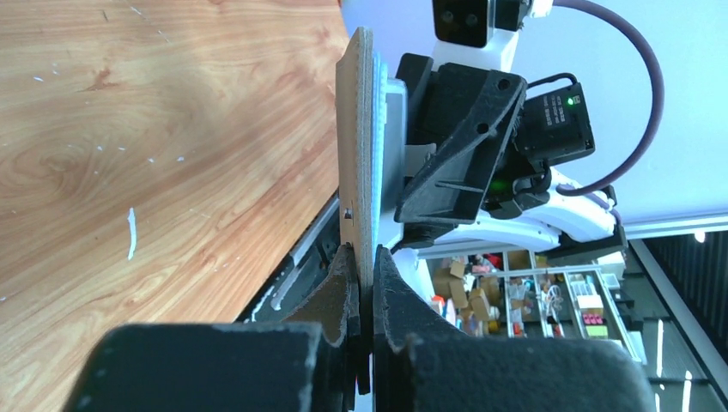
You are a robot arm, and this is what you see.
Query: What's the camera depth reading for the spot at pixel x=118, y=108? A rough figure will do. Say it as you would aloud.
Result: Twenty-four centimetres
Query: In this photo, does the spot at pixel x=173, y=239 lie less than 10 centimetres from the point the shot was taken from?
Result: No
Query: What's the distance to the spot at pixel x=42, y=187 from the camera position? A rough figure will do. Say it as you would aloud.
Result: Twenty centimetres
Query: i need the depth for the spot at pixel x=175, y=95
A rough figure will do. Say it as you would aloud.
Result: Twenty-nine centimetres
Query: Let me know the depth of the spot at pixel x=96, y=259. A rough figure will do. Say it as you would aloud.
Result: Twenty-two centimetres
Query: what is distance of the spot at pixel x=63, y=320 to the camera
A rough figure will do. Say it as you would aloud.
Result: Twenty centimetres
